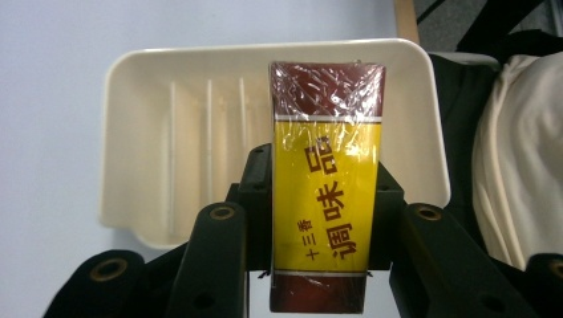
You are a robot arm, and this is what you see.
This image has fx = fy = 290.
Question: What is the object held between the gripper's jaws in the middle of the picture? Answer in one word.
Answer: Box

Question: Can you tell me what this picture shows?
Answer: A black gripper is holding a yellow and dark red box with Chinese writing on it above a cream-coloured tray on a pale surface.

Question: I'd like the distance from the camera to the point at (8, 168). I need it in inches.
Answer: approximately 11.1 in

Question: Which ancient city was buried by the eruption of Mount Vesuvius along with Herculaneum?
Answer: Pompeii

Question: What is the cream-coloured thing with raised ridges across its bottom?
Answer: A shallow tray

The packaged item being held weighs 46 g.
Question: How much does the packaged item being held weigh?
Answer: The packaged item weighs 46 g.

Question: At what distance from the camera does the cream tray at pixel (133, 73) appear? I need it in inches.
Answer: approximately 8.5 in

Question: Depth estimate for the point at (222, 143), please. I need it in inches.
Answer: approximately 11.1 in

